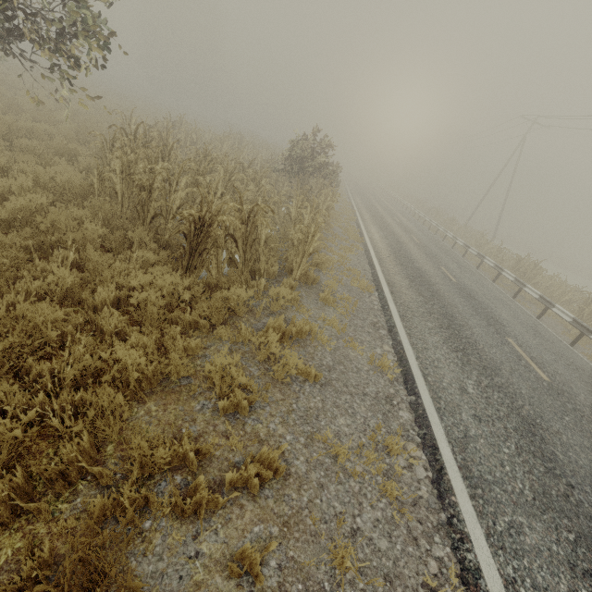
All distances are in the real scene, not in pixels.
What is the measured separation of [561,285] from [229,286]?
1825 cm

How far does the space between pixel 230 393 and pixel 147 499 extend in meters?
1.20

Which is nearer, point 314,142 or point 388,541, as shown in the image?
point 388,541

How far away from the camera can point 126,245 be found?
17.6ft

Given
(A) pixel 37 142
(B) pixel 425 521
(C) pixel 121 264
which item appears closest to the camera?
(B) pixel 425 521

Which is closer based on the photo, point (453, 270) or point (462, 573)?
point (462, 573)

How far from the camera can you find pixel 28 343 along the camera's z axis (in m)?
3.07

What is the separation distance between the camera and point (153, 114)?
25328 millimetres

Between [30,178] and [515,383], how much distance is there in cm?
1094

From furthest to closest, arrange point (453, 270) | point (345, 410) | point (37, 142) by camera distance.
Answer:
point (453, 270) > point (37, 142) > point (345, 410)

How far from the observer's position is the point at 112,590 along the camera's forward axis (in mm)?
2025

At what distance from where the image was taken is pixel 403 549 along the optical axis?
2891mm

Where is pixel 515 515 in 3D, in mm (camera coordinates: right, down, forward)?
(2557, 2557, 3445)

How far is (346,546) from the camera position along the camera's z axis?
2746 mm

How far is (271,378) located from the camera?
13.9ft

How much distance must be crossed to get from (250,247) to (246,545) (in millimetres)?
5069

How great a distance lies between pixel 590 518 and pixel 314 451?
12.0 ft

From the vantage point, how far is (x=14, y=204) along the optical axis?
17.0 ft

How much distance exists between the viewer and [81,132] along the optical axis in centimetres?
1126

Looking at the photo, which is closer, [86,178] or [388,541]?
[388,541]
